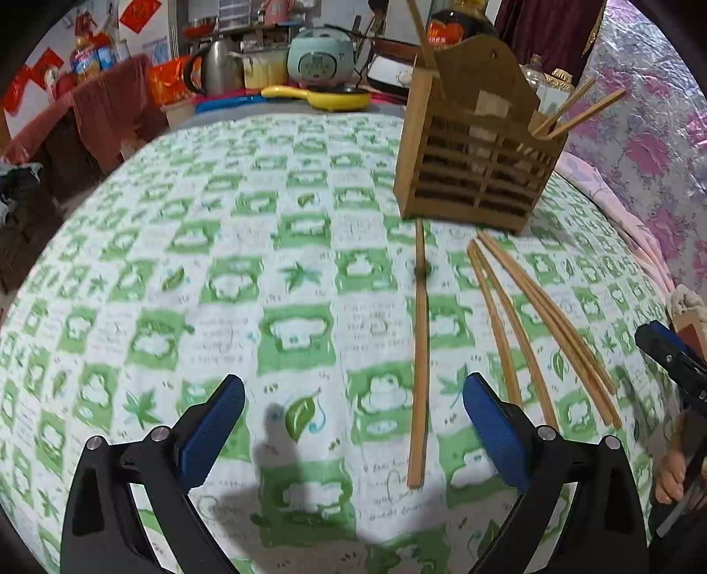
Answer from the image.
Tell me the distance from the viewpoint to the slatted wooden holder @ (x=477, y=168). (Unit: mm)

202 mm.

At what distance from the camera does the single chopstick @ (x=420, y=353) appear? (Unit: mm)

It's about 158 mm away.

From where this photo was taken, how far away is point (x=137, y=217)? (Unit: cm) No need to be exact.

21 cm, roughly.

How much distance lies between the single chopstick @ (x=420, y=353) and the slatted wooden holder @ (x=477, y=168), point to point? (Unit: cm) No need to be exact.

Around 17 cm, point to point.

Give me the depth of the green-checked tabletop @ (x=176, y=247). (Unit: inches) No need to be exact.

The green-checked tabletop @ (x=176, y=247) sits about 7 in away.

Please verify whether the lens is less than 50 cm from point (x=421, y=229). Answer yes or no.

yes

